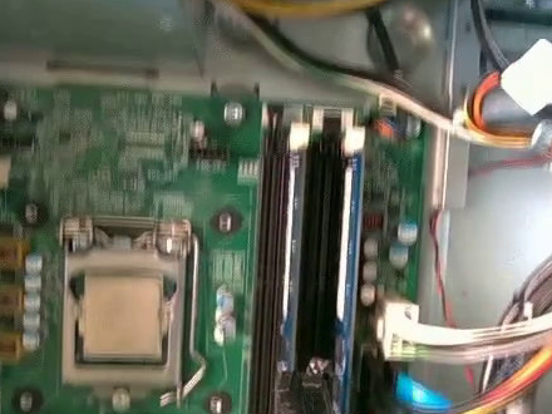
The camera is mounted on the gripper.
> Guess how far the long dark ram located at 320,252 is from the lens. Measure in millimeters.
roughly 196 mm
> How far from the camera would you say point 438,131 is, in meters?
roughly 0.21 m
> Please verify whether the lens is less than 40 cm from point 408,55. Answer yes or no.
yes
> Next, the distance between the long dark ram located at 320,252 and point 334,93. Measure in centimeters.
roughly 7 cm
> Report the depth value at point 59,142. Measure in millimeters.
roughly 191 mm
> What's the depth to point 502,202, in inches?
roughly 9 in
